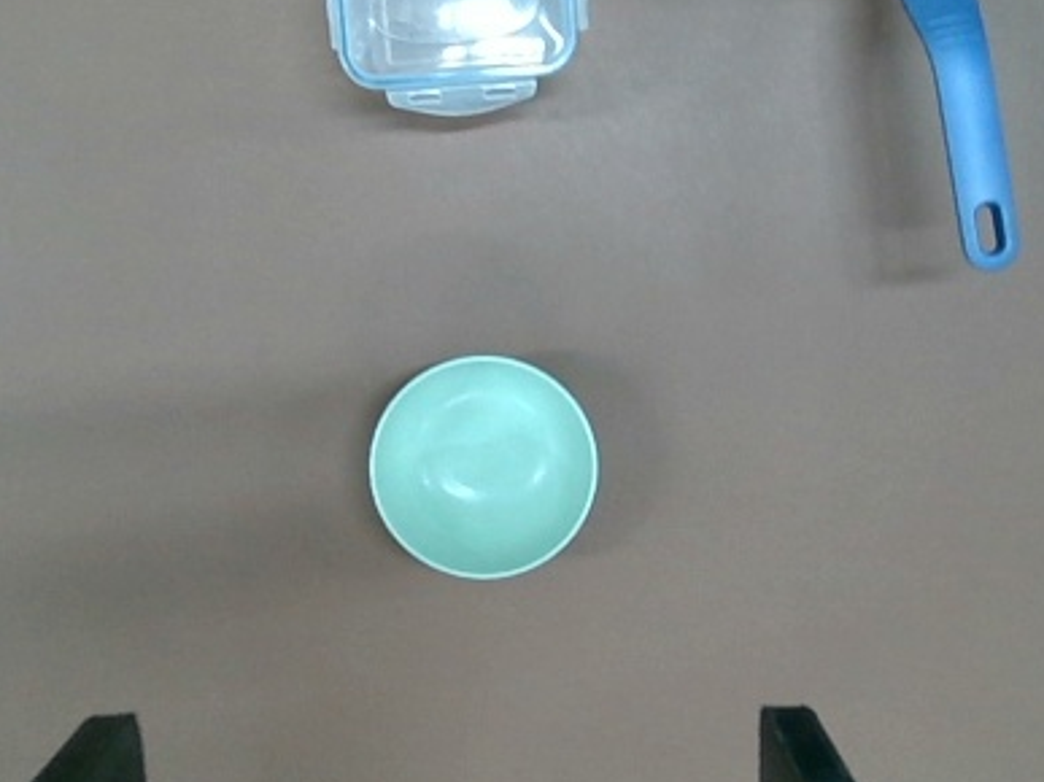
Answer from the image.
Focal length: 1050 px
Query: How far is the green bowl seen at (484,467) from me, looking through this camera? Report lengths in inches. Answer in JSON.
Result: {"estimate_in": 25.9}
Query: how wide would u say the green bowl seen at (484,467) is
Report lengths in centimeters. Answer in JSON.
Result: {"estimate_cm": 13.8}
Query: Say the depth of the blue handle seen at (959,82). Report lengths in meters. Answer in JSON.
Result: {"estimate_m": 0.547}
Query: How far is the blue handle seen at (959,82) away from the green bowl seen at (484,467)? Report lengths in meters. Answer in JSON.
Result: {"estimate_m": 0.351}
